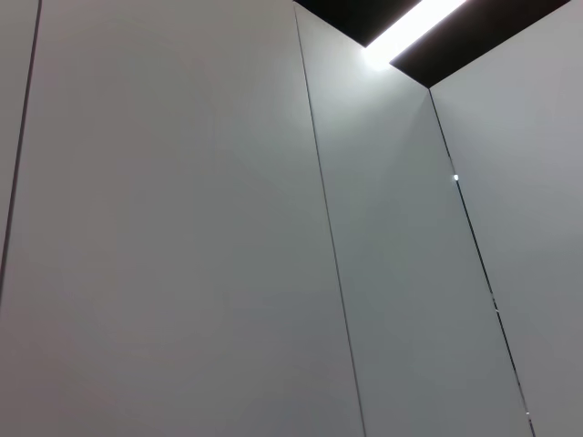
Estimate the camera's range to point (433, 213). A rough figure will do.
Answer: The depth is 103 centimetres.
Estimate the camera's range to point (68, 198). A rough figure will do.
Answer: The depth is 49 centimetres.
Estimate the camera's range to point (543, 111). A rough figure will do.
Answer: The depth is 109 centimetres.
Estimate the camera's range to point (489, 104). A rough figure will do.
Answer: The depth is 120 centimetres.
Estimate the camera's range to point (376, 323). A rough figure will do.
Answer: The depth is 75 centimetres.
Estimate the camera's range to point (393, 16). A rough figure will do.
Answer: The depth is 305 centimetres.
